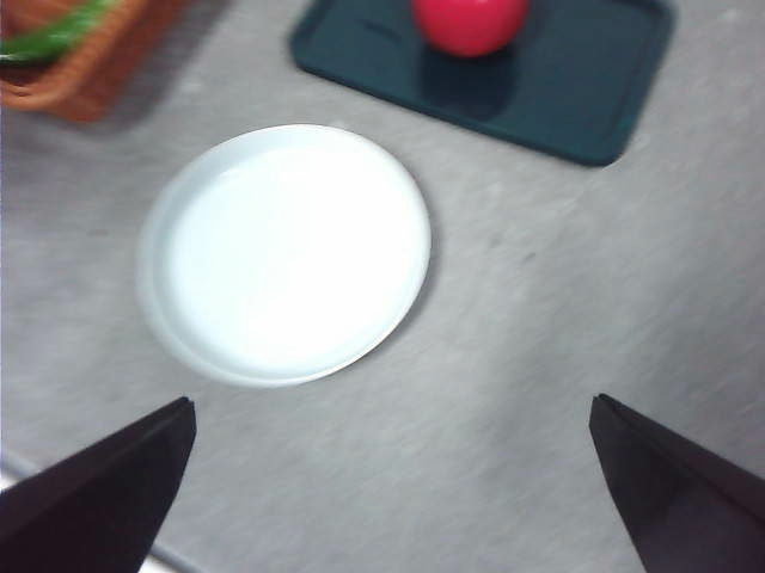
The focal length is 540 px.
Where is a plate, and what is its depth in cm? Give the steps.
Pixel: (285, 251)
Edges: (147, 323), (418, 188)
Span in the image = √((418 - 147)² + (323 - 188)²) = 303 px
Actual span ≈ 19.9 cm
Distance = focal length × actual span / span in the image = 540 × 19.9 / 303 = 35.5 cm
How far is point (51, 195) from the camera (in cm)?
40.1
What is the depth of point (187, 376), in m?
0.340
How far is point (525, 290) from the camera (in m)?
0.340
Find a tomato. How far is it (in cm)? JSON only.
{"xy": [469, 22], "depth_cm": 35.8}
